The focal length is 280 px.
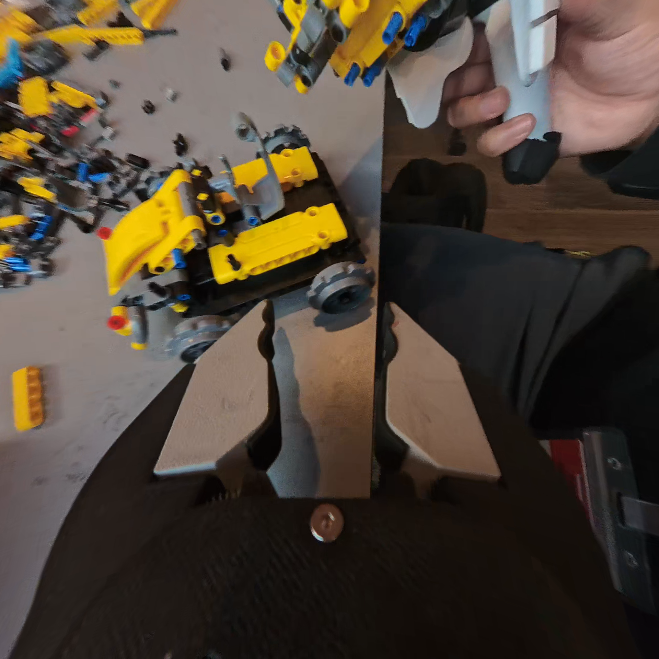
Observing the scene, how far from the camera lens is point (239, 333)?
0.347 ft

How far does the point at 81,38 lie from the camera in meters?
0.298

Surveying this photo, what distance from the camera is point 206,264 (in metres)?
0.151

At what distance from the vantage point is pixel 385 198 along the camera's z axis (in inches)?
19.93

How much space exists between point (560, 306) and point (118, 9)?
56.6 centimetres

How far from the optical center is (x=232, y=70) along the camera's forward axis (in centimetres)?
26.1

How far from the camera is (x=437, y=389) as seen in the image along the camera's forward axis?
0.082 metres

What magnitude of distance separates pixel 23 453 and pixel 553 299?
0.409 meters

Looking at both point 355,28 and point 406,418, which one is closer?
point 406,418

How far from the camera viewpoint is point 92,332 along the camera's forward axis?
0.185 meters

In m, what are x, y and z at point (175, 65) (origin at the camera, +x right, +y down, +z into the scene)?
(-0.151, -0.260, 0.271)

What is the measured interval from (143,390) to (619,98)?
0.333 metres

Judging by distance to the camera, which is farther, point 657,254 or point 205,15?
point 657,254

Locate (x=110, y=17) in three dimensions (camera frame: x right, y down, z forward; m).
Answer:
(-0.246, -0.349, 0.309)

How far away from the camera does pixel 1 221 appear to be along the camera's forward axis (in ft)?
0.699

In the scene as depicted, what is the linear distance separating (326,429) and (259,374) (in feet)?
0.259

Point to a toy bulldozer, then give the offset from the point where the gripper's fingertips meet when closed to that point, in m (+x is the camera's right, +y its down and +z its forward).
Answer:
(231, 228), offset (-0.053, -0.041, 0.000)
